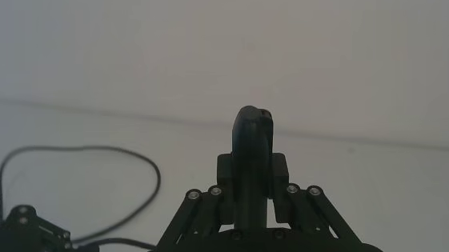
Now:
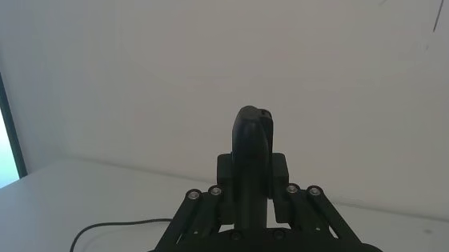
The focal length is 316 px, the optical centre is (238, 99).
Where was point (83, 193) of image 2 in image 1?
[12, 122]
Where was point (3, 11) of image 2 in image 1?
out of view
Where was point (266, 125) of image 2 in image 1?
on the gripper
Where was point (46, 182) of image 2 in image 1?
out of view
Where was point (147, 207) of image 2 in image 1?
[87, 132]
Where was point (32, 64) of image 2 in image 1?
out of view
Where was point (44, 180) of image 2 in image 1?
out of view
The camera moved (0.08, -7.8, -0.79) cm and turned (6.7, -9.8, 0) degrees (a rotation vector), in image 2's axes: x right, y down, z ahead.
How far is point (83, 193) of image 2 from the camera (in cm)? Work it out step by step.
Match in image 1: (12, 122)
Lens distortion: small
With the camera's turn undone = (12, 122) rotated by (-6.7, 9.8, 0) degrees = (83, 156)
Shift in y = 156 - 193 = -37 px
Pixels from centre = 156 - 99 = 57 px
Depth = (focal length * move down - pixels from centre * move ahead) / shift = (316 * (-7.8) - 57 * (-0.79)) / (-37) = (-2464.8 - (-45.03)) / (-37) = -2419.77 / (-37) = 65.4 cm
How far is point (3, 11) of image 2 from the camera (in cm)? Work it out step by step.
Match in image 1: out of view, so can't triangulate
Depth by eye ≈ 73.3 cm
